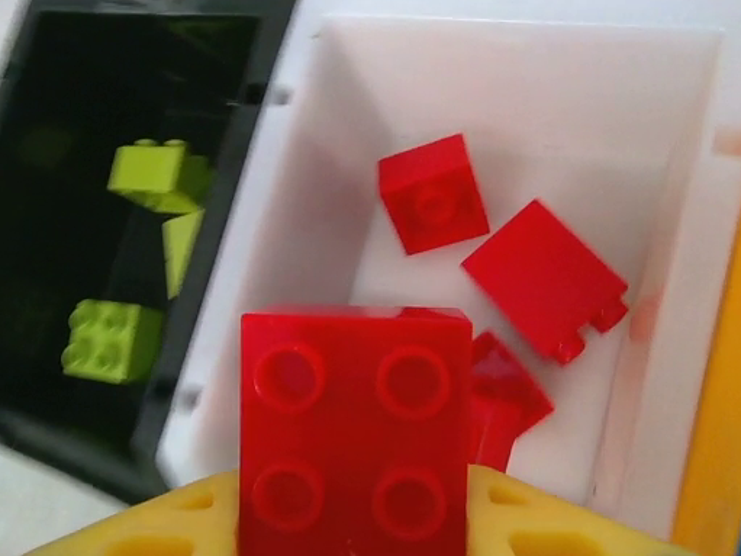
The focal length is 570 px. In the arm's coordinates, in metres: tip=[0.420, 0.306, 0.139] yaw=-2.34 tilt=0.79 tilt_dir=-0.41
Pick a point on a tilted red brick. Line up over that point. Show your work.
Tilted red brick: at (547, 279)
Going straight down, the gripper lands at: (350, 503)
Error right in the image ≈ 0.034 m
Error up in the image ≈ 0.057 m
Image right, in the arm's axes = (cos(yaw), sin(yaw)) = (cos(-2.34), sin(-2.34)) = (-0.696, -0.718)
Image up, in the arm's axes = (-sin(yaw), cos(yaw)) = (0.718, -0.696)
Move = error right × image right + error up × image up = 0.034 × (-0.696, -0.718) + 0.057 × (0.718, -0.696) = (0.017, -0.064) m
Goal = tip + move = (0.420, 0.306) + (0.017, -0.064) = (0.437, 0.242) m
Length of the move = √(0.017² + (-0.064)²) = 0.066 m
Lined up before moving (within 0.02 m)? 0.066 ≥ 0.02, so no
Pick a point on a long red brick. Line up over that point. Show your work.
Long red brick: at (355, 431)
Going straight down, the gripper lands at: (350, 503)
Error right in the image ≈ 0.010 m
Error up in the image ≈ 0.011 m
Image right, in the arm's axes = (cos(yaw), sin(yaw)) = (cos(-2.34), sin(-2.34)) = (-0.696, -0.718)
Image up, in the arm's axes = (-sin(yaw), cos(yaw)) = (0.718, -0.696)
Move = error right × image right + error up × image up = 0.010 × (-0.696, -0.718) + 0.011 × (0.718, -0.696) = (0.001, -0.015) m
Goal = tip + move = (0.420, 0.306) + (0.001, -0.015) = (0.421, 0.291) m
Length of the move = √(0.001² + (-0.015)²) = 0.015 m
Lined up before moving (within 0.02 m)? 0.015 < 0.02, so yes
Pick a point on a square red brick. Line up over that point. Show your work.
Square red brick: at (429, 195)
Going straight down, the gripper lands at: (350, 503)
Error right in the image ≈ 0.000 m
Error up in the image ≈ 0.089 m
Image right, in the arm's axes = (cos(yaw), sin(yaw)) = (cos(-2.34), sin(-2.34)) = (-0.696, -0.718)
Image up, in the arm's axes = (-sin(yaw), cos(yaw)) = (0.718, -0.696)
Move = error right × image right + error up × image up = 0.000 × (-0.696, -0.718) + 0.089 × (0.718, -0.696) = (0.064, -0.062) m
Goal = tip + move = (0.420, 0.306) + (0.064, -0.062) = (0.484, 0.244) m
Length of the move = √(0.064² + (-0.062)²) = 0.089 m
Lined up before moving (within 0.02 m)? 0.089 ≥ 0.02, so no
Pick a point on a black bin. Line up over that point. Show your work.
Black bin: at (16, 243)
Going straight down, the gripper lands at: (350, 503)
Error right in the image ≈ -0.161 m
Error up in the image ≈ 0.087 m
Image right, in the arm's axes = (cos(yaw), sin(yaw)) = (cos(-2.34), sin(-2.34)) = (-0.696, -0.718)
Image up, in the arm's axes = (-sin(yaw), cos(yaw)) = (0.718, -0.696)
Move = error right × image right + error up × image up = -0.161 × (-0.696, -0.718) + 0.087 × (0.718, -0.696) = (0.175, 0.055) m
Goal = tip + move = (0.420, 0.306) + (0.175, 0.055) = (0.595, 0.361) m
Length of the move = √(0.175² + 0.055²) = 0.183 m
Lined up before moving (within 0.02 m)? 0.183 ≥ 0.02, so no
